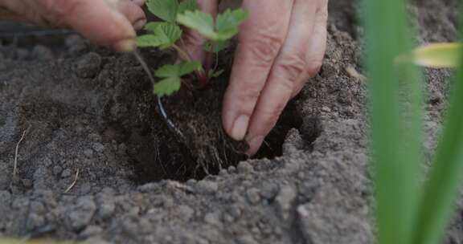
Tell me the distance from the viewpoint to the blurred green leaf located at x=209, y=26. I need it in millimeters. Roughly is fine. 496 mm
